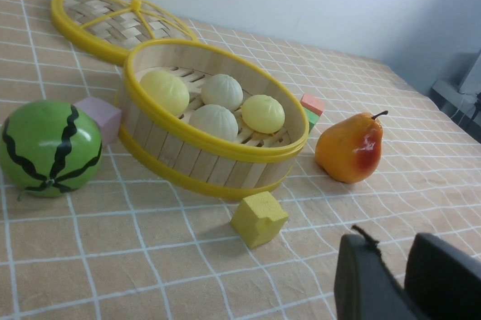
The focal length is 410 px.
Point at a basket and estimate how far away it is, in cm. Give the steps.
Location: (226, 169)
Edge pixels: (123, 83), (294, 159)
Size in pixels = √((294 - 123)² + (159 - 83)²) = 187 px
True size ≈ 19.3 cm
Depth = focal length · true size / size in pixels = 410 · 19.3 / 187 = 42.3 cm
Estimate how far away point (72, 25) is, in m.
0.540
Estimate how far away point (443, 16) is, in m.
1.143
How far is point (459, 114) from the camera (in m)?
1.361
